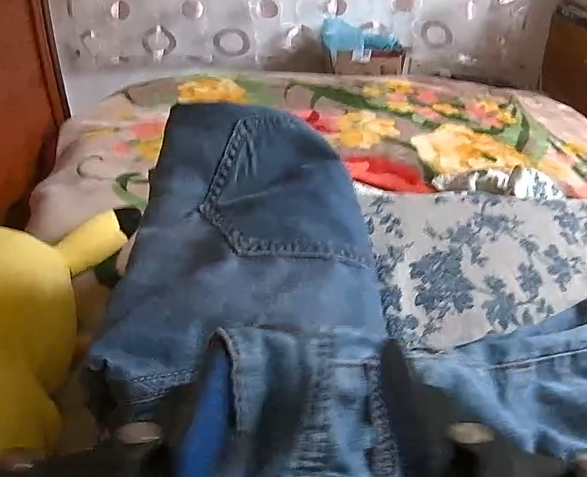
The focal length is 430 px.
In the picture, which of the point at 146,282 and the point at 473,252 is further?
the point at 473,252

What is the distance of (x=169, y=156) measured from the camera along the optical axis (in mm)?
311

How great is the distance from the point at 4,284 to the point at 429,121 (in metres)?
0.942

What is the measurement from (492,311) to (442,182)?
545 millimetres

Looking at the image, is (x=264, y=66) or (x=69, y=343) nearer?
(x=69, y=343)

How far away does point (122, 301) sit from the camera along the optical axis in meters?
0.204

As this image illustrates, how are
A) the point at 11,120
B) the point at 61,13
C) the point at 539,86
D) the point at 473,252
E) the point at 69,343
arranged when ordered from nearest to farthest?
the point at 473,252 → the point at 69,343 → the point at 11,120 → the point at 61,13 → the point at 539,86

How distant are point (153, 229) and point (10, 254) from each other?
0.257m

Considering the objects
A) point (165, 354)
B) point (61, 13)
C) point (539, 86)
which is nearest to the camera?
point (165, 354)

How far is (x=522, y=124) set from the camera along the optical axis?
105.0 centimetres

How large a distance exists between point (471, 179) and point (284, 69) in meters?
1.282

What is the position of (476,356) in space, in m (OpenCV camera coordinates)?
(0.093, 0.060, 0.203)

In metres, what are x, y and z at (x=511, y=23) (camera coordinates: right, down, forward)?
(1.003, -1.006, 1.662)

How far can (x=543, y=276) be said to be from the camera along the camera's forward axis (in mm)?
291

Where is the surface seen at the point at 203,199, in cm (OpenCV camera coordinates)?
(-6.2, -2.7, 29.6)

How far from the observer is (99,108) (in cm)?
93.7

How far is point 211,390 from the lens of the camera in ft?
0.318

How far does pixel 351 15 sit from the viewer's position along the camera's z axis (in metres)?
1.670

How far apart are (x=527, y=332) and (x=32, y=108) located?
3.286 ft

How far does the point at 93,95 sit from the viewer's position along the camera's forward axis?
1811mm

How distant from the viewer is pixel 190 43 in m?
1.704

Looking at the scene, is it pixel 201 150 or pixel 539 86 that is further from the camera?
pixel 539 86

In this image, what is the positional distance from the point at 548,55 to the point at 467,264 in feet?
6.734
